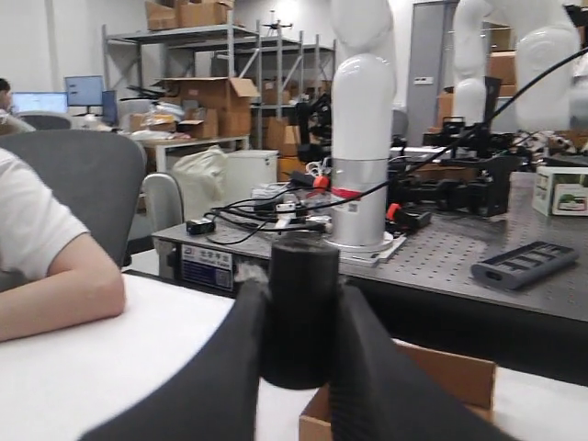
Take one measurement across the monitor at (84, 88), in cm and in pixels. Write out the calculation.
Actual size ≈ 28.1 cm
Opposite edges: (84, 76), (84, 106)
Apparent size = 106 - 76 = 30 px
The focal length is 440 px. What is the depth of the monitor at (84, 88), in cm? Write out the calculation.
Distance = focal length · actual size / apparent size = 440 · 28.1 / 30 = 412.1 cm
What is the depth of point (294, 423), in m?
0.44
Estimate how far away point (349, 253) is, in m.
0.72
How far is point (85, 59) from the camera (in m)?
4.68
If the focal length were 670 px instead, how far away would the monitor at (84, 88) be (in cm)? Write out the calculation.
Distance = focal length · actual size / apparent size = 670 · 28.1 / 30 = 627.6 cm
